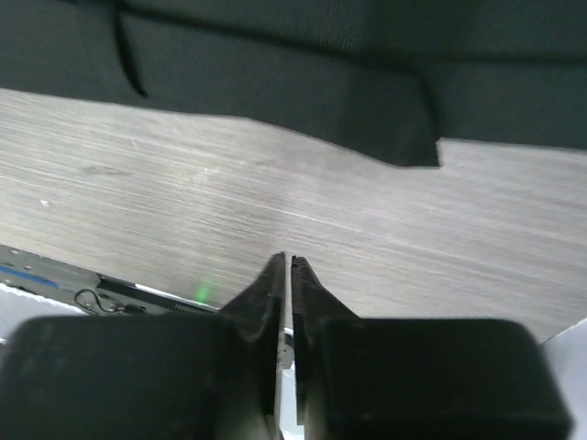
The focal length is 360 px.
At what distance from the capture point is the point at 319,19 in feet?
0.377

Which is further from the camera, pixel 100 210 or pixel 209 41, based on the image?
pixel 100 210

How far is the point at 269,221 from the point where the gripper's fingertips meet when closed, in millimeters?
58

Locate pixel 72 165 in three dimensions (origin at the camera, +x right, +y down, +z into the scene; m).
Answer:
(-0.133, -0.033, 0.214)

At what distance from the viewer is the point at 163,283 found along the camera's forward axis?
0.308 m

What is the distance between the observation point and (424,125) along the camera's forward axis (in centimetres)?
12.8

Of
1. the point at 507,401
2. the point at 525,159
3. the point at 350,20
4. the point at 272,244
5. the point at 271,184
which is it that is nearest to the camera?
the point at 507,401

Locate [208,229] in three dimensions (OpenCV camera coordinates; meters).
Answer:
(-0.054, 0.006, 0.227)

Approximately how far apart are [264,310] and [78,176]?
19.2cm

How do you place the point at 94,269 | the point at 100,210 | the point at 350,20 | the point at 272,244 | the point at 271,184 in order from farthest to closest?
the point at 94,269
the point at 100,210
the point at 272,244
the point at 271,184
the point at 350,20

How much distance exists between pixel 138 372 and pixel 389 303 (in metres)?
0.221

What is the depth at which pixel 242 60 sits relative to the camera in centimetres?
13.1

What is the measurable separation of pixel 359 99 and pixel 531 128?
60 millimetres

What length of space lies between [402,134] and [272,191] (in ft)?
0.244

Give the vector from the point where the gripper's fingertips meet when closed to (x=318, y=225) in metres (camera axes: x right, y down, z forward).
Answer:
(0.016, -0.015, 0.046)

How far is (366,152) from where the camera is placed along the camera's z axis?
5.70 inches

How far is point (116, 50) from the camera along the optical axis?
5.41 inches

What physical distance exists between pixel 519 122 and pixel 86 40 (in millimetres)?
164

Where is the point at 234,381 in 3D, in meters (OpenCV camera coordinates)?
(-0.007, 0.019, 0.041)

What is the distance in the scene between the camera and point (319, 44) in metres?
0.121

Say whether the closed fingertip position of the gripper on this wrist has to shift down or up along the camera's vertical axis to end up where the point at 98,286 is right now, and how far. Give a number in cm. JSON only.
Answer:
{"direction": "down", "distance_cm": 4.7}

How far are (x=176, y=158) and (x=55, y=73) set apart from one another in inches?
2.47

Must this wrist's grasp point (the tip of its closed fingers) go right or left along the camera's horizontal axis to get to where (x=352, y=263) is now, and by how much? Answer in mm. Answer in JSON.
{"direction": "right", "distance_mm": 37}

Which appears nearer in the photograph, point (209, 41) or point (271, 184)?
point (209, 41)

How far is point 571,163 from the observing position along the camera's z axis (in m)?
0.131

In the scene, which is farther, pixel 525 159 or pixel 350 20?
pixel 525 159

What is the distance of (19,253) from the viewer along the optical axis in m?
0.348
